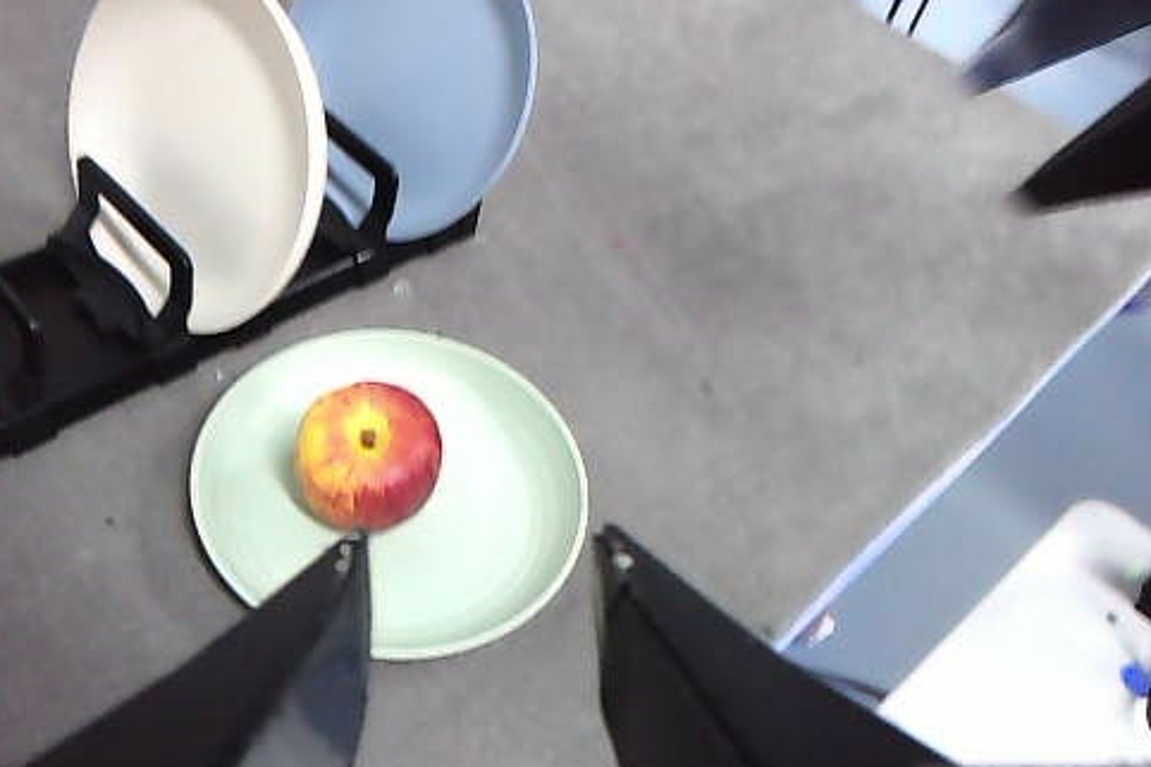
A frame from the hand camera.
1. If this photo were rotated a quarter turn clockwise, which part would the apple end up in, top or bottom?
top
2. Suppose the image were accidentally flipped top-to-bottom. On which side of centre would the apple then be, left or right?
left
